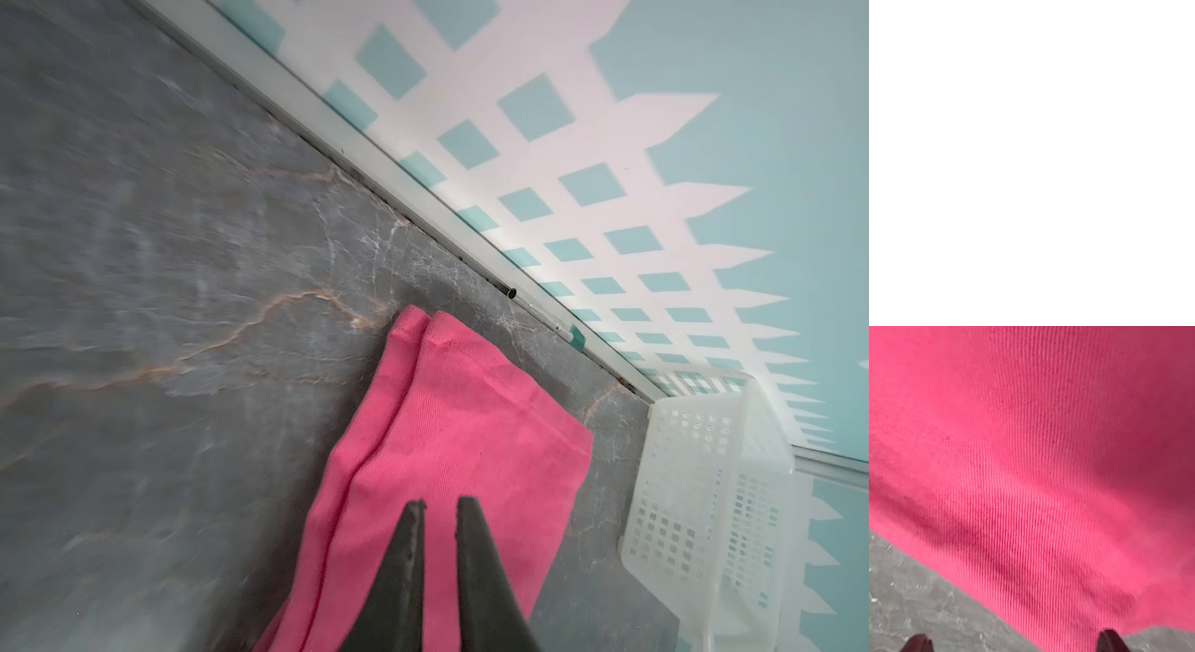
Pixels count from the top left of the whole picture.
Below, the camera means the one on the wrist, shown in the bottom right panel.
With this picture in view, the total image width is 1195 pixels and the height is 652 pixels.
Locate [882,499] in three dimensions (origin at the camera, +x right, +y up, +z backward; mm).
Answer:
(-75, -5, -161)

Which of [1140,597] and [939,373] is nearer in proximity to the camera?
[939,373]

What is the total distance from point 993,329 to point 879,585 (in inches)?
5.80

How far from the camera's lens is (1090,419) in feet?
0.43

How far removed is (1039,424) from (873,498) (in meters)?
0.09

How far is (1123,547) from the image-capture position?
0.509 ft

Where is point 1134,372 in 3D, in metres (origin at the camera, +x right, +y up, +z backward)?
(0.037, 0.040, -0.124)

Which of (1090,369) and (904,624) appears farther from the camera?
(904,624)

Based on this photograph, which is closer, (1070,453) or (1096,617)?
(1070,453)

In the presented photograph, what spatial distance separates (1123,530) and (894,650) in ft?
0.52

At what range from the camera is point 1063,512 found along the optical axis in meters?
0.15

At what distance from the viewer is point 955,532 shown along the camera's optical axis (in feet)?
0.53

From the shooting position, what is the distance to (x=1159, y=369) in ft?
0.41

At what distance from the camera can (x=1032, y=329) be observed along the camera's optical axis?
0.12 meters

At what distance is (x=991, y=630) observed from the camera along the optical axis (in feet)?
0.63

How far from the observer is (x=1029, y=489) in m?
0.15

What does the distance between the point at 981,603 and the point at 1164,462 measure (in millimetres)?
118
